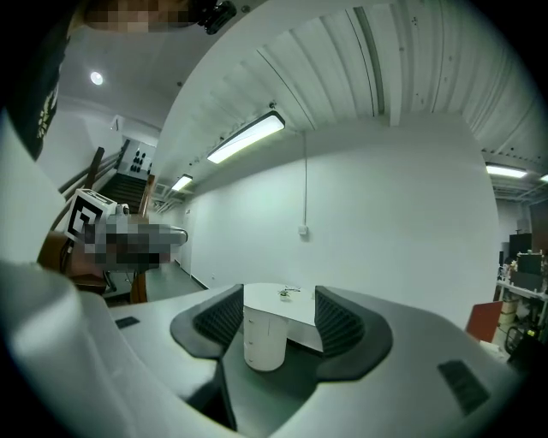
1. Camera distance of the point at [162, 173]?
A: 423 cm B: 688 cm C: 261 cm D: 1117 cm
C
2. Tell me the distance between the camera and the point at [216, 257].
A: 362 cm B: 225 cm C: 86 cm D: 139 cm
B
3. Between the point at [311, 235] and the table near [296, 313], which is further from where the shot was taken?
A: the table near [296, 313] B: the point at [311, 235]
B
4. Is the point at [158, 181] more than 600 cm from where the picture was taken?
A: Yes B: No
B
